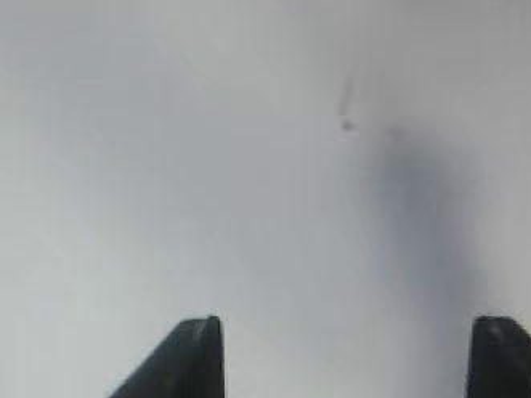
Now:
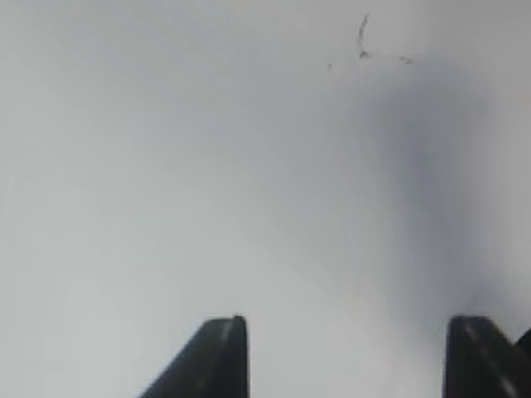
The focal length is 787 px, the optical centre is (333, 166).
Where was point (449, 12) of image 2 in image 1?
[438, 78]
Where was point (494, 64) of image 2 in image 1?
[485, 133]
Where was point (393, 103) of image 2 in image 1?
[379, 175]
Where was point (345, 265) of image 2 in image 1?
[329, 346]
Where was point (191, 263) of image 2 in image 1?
hidden
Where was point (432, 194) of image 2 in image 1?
[420, 270]
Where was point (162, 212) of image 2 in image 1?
[135, 295]
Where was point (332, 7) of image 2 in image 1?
[314, 74]
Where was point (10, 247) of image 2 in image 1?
out of view
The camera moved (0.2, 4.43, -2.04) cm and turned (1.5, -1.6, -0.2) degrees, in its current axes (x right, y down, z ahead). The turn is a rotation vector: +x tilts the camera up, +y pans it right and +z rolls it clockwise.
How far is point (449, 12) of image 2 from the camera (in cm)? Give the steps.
In image 1: (438, 78)
Lens distortion: small
Without the rotation = (438, 78) rotated by (-1.5, 1.6, 0.2) degrees = (460, 99)
Parallax in y = 99 - 12 = 87 px
Pixels from centre = 99 - 166 = -67 px
Depth = (focal length · move down - pixels from centre · move ahead) / parallax = (787 · 4.43 - (-67) · (-2.04)) / 87 = (3486.41 - 136.68) / 87 = 3349.73 / 87 = 38.5 cm
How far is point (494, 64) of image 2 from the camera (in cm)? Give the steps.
In image 1: (485, 133)
Lens distortion: small
Without the rotation = (485, 133) rotated by (-1.5, 1.6, 0.2) degrees = (508, 154)
Parallax in y = 154 - 64 = 90 px
Pixels from centre = 154 - 166 = -12 px
Depth = (focal length · move down - pixels from centre · move ahead) / parallax = (787 · 4.43 - (-12) · (-2.04)) / 90 = (3486.41 - 24.48) / 90 = 3461.93 / 90 = 38.5 cm
